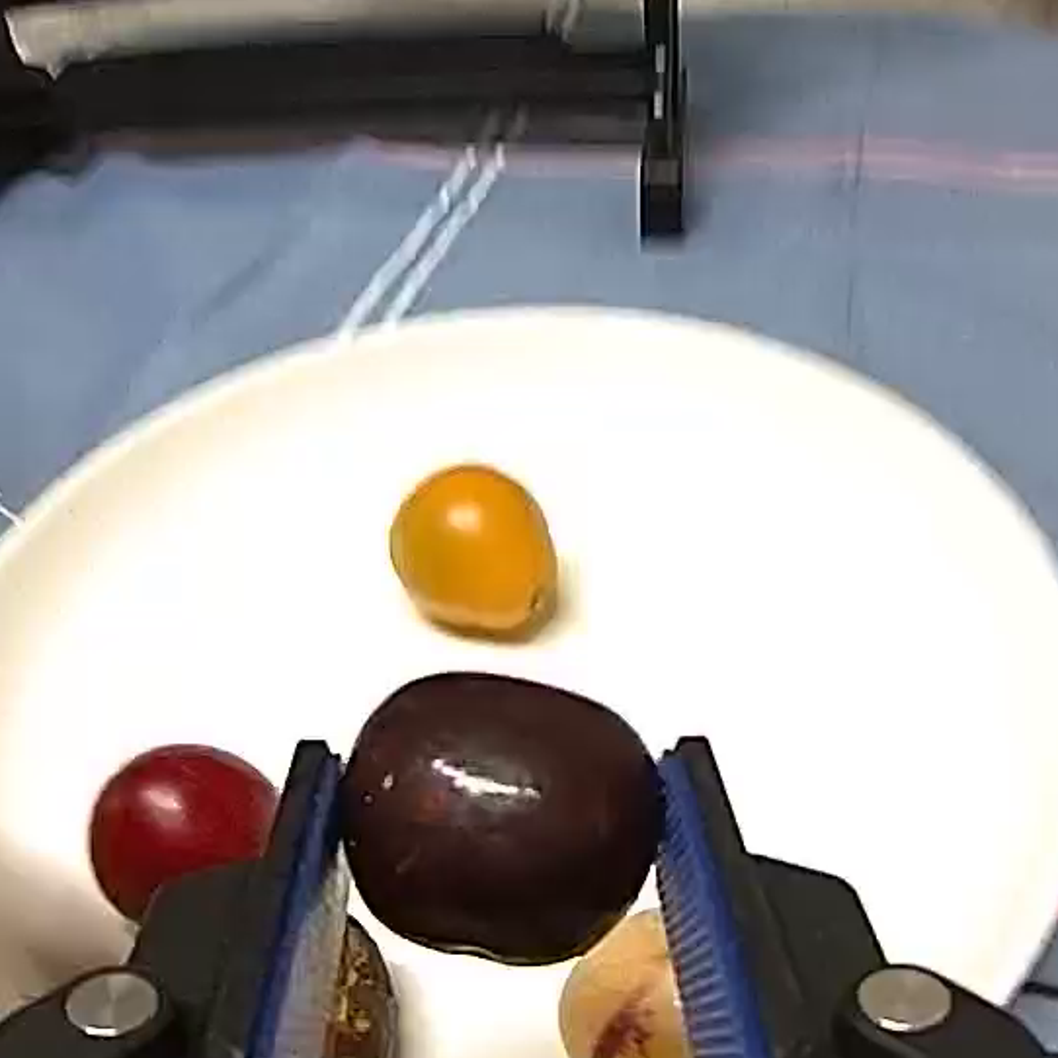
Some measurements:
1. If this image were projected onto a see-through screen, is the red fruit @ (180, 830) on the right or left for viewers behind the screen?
Right
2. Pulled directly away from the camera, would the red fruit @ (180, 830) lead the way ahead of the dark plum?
Yes
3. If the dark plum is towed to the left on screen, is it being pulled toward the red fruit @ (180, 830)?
Yes
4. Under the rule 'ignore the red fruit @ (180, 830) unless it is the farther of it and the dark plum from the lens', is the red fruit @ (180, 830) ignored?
No
